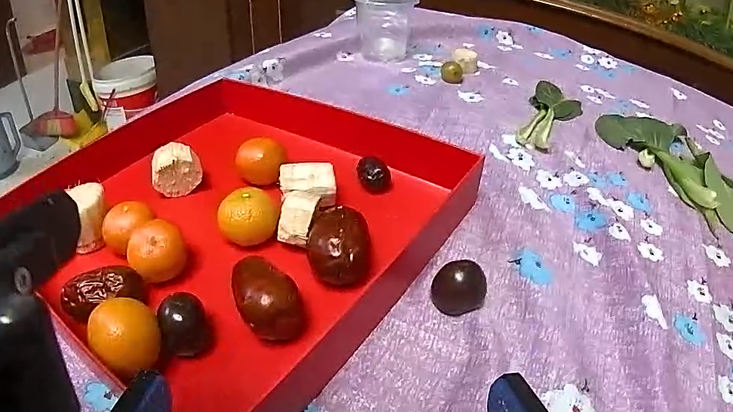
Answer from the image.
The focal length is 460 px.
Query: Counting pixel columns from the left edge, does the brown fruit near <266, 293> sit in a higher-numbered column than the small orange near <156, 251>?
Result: yes
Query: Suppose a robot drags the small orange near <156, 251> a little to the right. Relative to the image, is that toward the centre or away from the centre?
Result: toward the centre
